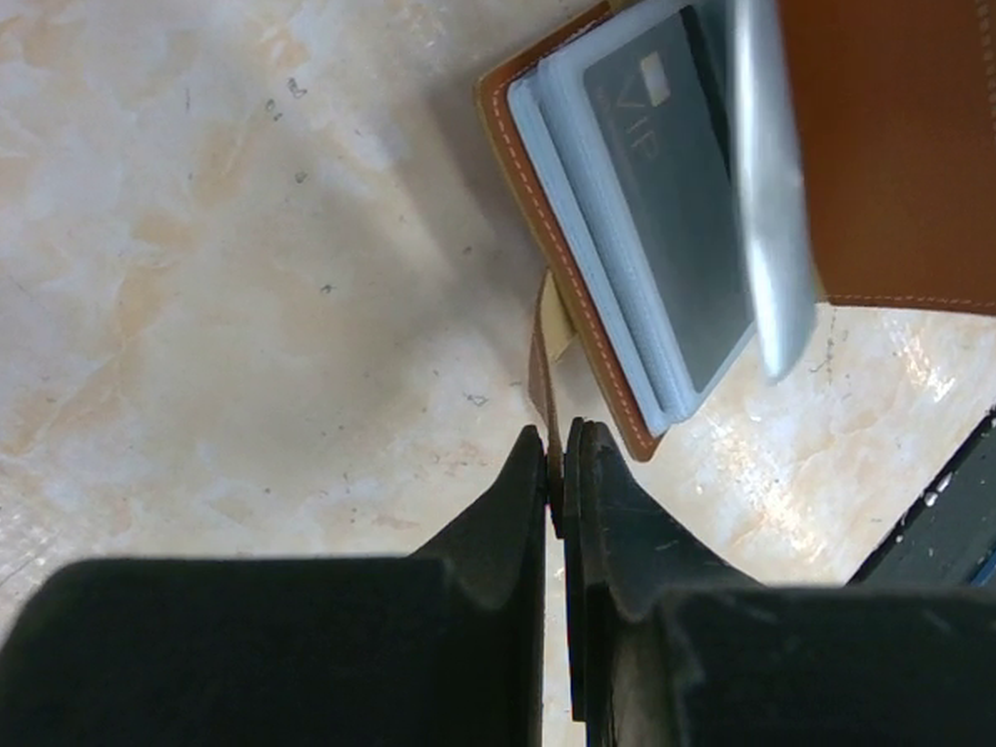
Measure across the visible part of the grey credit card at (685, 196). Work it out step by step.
Real size ~ 7.9 cm
Edge pixels: (630, 42), (737, 343)
Size in the image = sqrt((737 - 630)**2 + (343 - 42)**2) = 319 px
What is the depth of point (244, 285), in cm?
16.2
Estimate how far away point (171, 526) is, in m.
0.167
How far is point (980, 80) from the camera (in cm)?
14.5
